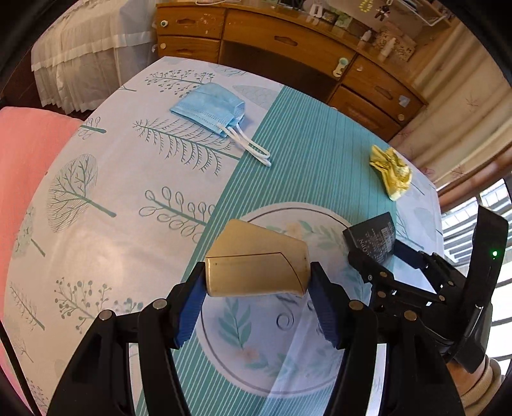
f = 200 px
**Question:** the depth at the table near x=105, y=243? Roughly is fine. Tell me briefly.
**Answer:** Estimated at 144mm.

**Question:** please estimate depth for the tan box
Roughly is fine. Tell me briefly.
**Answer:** Estimated at 104mm.

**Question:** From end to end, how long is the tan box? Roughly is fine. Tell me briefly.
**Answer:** Around 58mm long.

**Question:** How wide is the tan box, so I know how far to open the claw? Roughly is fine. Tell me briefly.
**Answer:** Something like 39mm.

